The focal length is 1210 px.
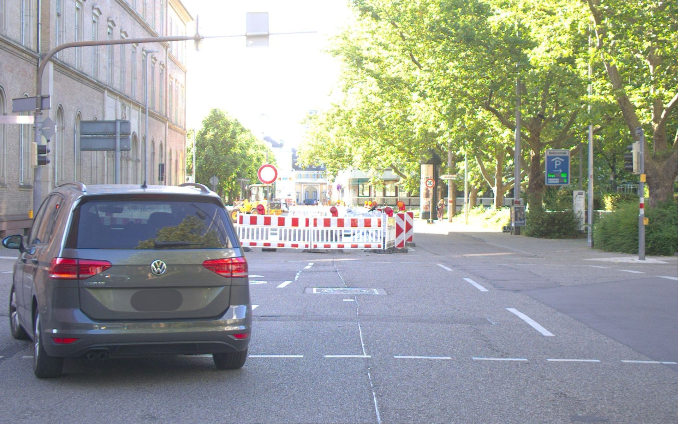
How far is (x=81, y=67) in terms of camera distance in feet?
137

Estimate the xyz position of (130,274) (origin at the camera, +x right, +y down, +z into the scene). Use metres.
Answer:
(-1.55, 0.50, 9.14)

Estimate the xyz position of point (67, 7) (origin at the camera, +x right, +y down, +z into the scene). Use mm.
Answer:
(-8971, -6622, 40404)

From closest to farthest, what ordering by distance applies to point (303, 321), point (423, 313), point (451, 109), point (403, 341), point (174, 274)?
point (174, 274), point (403, 341), point (303, 321), point (423, 313), point (451, 109)

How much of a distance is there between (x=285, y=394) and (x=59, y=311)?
72.4 inches

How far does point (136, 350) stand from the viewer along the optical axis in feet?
29.7

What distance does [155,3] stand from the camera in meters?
61.0

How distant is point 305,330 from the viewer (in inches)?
531

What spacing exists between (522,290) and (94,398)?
11.3 m

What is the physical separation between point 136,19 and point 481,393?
154ft

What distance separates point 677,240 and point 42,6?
20.6 meters

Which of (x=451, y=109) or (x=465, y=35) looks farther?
(x=451, y=109)

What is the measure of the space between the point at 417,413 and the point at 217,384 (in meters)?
1.95

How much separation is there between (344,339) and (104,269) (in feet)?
13.8

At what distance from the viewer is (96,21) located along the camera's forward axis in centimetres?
4542

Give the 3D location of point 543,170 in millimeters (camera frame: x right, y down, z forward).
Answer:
(9516, -1706, 55774)

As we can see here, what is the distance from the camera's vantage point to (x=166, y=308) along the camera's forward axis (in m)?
9.30

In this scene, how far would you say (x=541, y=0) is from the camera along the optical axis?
37013mm

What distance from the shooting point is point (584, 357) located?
38.4 ft

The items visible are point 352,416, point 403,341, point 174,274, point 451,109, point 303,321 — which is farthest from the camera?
point 451,109

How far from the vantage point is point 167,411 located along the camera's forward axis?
855cm

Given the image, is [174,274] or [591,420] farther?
[174,274]

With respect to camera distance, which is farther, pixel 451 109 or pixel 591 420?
pixel 451 109
